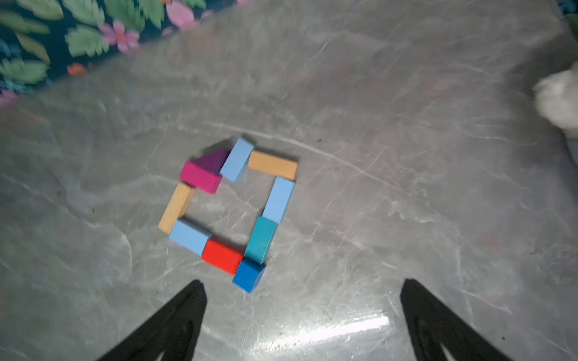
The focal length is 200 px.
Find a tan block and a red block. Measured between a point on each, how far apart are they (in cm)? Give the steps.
Tan block: at (181, 198), depth ≈ 32.2 cm
Red block: at (221, 256), depth ≈ 30.2 cm
Difference across the image ≈ 10.6 cm
Depth difference = 32.2 - 30.2 = 2.0 cm
Straight-line distance = √(difference across the image² + depth difference²) = √(10.6² + 2.0²) = 10.8 cm
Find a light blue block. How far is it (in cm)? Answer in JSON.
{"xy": [191, 237], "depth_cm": 31.3}
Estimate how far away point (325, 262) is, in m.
0.292
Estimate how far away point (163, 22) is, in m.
0.370
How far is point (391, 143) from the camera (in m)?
0.297
